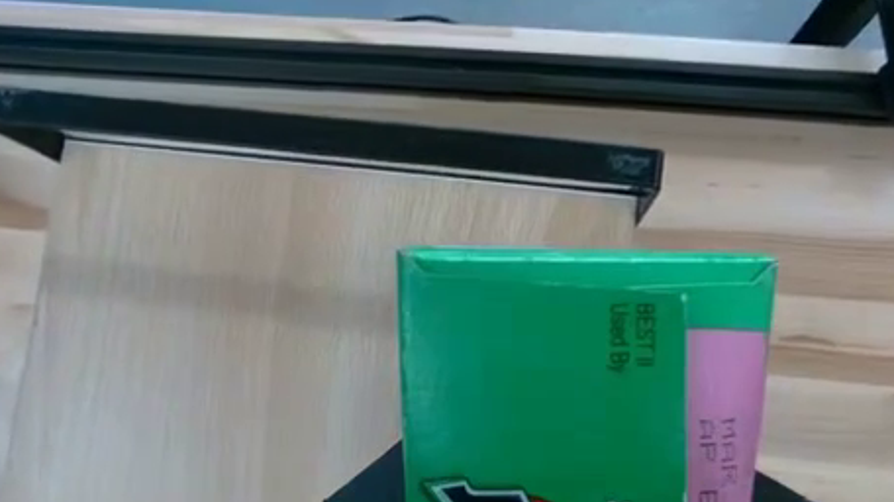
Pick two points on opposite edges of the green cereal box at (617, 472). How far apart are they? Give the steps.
Real span ≈ 3.8 cm
Endpoints: (406, 472), (751, 472)
Span in the image = 751 - 406 = 345 px
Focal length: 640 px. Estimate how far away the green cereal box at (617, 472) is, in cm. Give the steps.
Distance = focal length · real span / span in the image = 640 · 3.8 / 345 = 7.0 cm
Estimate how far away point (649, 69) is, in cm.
33.9
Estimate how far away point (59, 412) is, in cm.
21.1
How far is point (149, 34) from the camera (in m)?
0.37
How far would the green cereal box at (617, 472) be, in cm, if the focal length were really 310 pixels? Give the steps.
Distance = focal length · real span / span in the image = 310 · 3.8 / 345 = 3.4 cm
